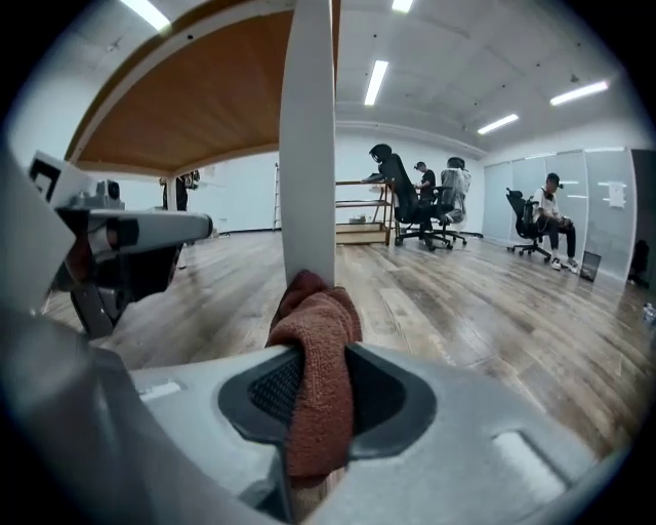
Now determine: the spot at (220,382) or the spot at (399,183), which is farther from the camera?
The spot at (399,183).

What's the camera's distance to the spot at (271,264)? No need to be exact. Spell it out.
Ninety-eight centimetres.

Is the spot at (250,173) set back farther from the camera than the spot at (382,170)? Reply YES or NO.
YES.

How much is the distance from the spot at (250,173) to the spot at (271,264)? No need to be exact. Spell it out.
Four hundred ten centimetres.

Quick one: the spot at (421,238) nearer the lens than the spot at (260,166)? Reply YES or NO.
YES.

Say how far the spot at (260,166) is from the spot at (382,170). No need to be exact. Spell it out.
Three hundred sixty-nine centimetres.

Compute the norm of the vector from the spot at (399,183) to the spot at (421,238). No need to be exact. Spell it out.
Sixty-seven centimetres.

